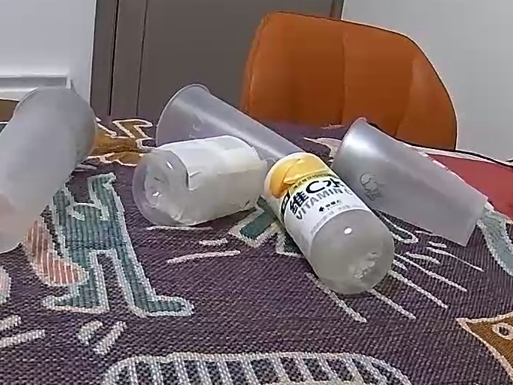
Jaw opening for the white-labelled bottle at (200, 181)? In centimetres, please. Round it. Just about 7 centimetres.
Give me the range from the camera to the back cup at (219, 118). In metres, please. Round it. 0.52 metres.
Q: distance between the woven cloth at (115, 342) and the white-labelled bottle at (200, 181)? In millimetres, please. Close to 155 millimetres.
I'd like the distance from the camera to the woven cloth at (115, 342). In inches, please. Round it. Around 13 inches.
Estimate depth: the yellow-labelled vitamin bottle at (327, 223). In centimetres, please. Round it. Somewhere near 38 centimetres.
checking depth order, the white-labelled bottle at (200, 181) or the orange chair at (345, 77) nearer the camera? The white-labelled bottle.
